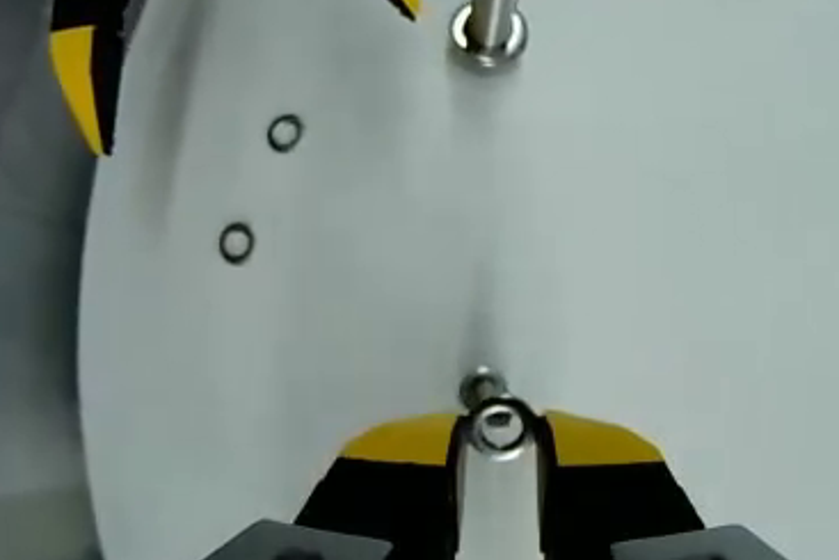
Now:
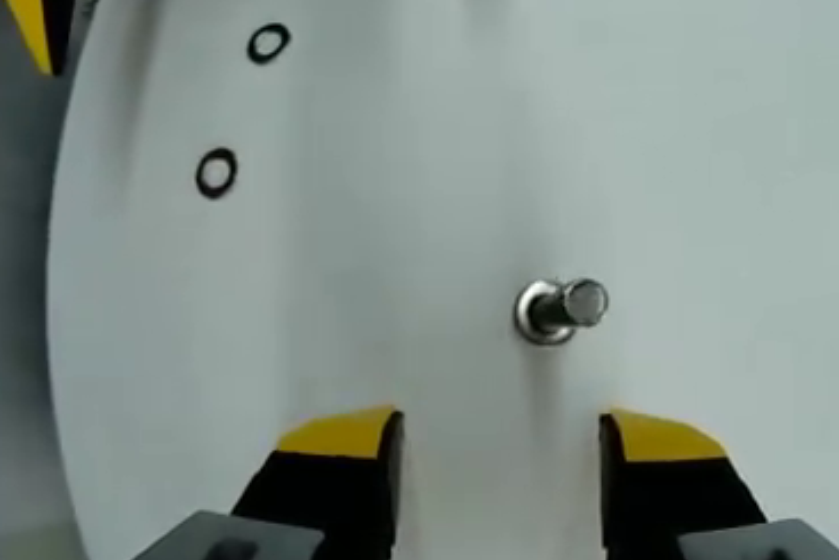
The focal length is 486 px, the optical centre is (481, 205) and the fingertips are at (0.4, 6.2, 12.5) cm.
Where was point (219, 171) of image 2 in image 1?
[239, 241]
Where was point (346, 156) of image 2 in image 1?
[344, 250]
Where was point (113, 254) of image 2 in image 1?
[141, 295]
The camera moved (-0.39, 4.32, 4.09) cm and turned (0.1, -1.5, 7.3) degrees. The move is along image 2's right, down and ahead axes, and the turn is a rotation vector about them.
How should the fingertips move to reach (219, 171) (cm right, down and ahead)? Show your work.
In image 1: (239, 241)
Lens distortion: too large to triangulate
Depth ~ 15.8 cm
Right of the camera ~ -9.6 cm
Down from the camera ~ -1.2 cm
From the fingertips = (right, down, depth) - fingertips = (-9.6, -1.2, 15.8) - (0.4, 6.2, 12.5) = (-10.0, -7.4, 3.3) cm
Would the fingertips close on that exact spot? no
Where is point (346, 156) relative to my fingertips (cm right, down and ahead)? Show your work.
In image 1: (344, 250)
Lens distortion: small
Corrected for the turn = (344, 250) rotated by (-0.1, 1.5, -7.3) degrees = (364, 267)
Parallax in y = 267 - 156 = 111 px
Pixels from centre = 267 - 205 = 62 px
Depth = (focal length * move down - pixels from centre * move ahead) / parallax = (486 * 4.32 - 62 * 4.09) / 111 = (2099.52 - 253.58) / 111 = 1845.94 / 111 = 16.6 cm
Right of the camera ~ -4.8 cm
Down from the camera ~ -1.7 cm
From the fingertips = (right, down, depth) - fingertips = (-4.8, -1.7, 16.6) - (0.4, 6.2, 12.5) = (-5.2, -7.9, 4.1) cm
Would the fingertips close on that exact spot? no
